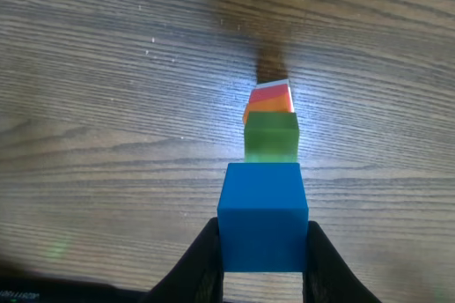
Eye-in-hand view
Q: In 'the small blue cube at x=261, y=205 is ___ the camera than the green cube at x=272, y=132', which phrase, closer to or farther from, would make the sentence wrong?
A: Farther from
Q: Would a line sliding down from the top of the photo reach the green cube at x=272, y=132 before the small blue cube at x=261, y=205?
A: Yes
